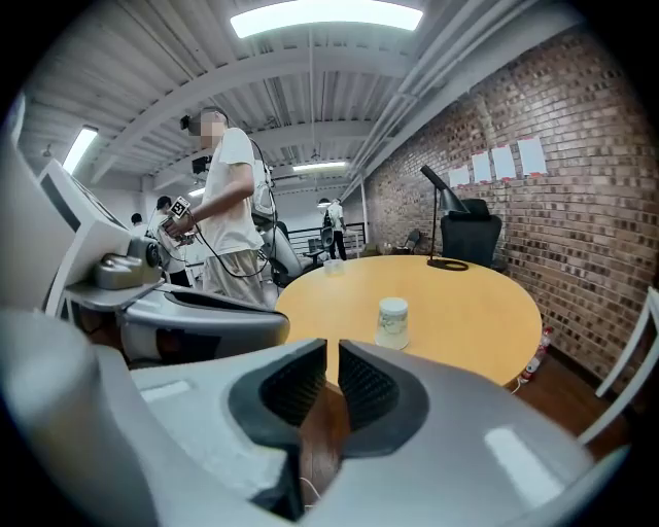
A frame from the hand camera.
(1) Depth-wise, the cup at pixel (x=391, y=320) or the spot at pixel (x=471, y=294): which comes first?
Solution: That would be the cup at pixel (x=391, y=320).
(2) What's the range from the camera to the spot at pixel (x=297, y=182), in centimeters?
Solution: It's about 458.4 cm away.
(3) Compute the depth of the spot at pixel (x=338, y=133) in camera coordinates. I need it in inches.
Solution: Roughly 95.6 in.
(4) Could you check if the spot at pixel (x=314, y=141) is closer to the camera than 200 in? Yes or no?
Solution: Yes.
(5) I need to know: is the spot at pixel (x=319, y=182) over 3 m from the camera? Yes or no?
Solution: Yes.
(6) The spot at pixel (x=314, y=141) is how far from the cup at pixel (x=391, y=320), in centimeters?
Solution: 326.1 cm or so.
